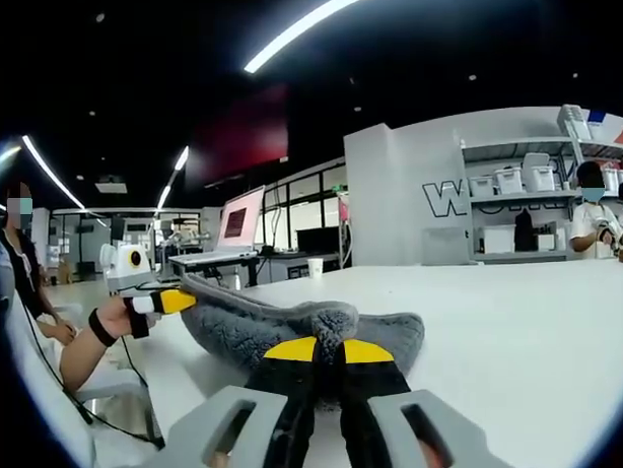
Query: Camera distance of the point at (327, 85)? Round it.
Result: 214 cm.
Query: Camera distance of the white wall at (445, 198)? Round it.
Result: 236 cm.
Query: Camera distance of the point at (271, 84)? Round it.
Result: 70 cm.
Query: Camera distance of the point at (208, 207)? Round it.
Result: 540 cm.
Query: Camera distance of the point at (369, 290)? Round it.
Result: 63 cm.
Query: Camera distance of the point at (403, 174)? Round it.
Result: 271 cm.
